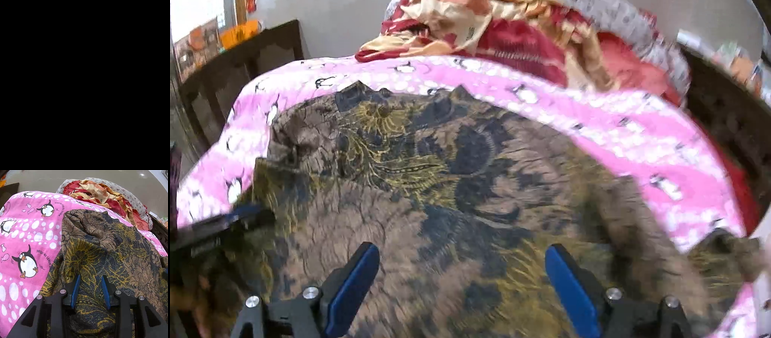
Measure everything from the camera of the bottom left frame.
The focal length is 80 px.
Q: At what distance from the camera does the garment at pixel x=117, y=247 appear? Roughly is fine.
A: about 0.17 metres
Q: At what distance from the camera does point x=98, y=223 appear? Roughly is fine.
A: about 0.18 metres
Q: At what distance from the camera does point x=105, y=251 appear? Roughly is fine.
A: about 0.14 metres
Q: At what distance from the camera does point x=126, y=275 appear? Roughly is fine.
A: about 0.13 metres
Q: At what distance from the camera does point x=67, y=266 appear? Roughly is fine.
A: about 0.11 metres
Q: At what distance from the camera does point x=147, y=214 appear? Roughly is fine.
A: about 0.74 metres
